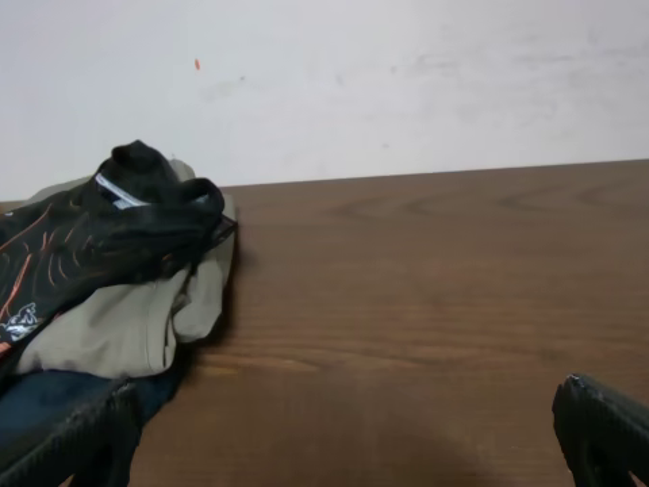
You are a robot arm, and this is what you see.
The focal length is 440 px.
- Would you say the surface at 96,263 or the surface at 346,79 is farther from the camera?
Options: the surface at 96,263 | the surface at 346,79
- the surface at 346,79
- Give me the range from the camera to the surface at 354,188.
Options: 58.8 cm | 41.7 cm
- 58.8 cm
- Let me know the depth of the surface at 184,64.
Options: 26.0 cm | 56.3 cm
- 56.3 cm
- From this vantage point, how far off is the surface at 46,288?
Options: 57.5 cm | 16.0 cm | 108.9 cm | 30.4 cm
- 30.4 cm
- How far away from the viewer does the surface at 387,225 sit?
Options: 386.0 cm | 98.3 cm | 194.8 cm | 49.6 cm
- 49.6 cm
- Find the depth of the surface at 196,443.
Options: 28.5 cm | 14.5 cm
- 28.5 cm
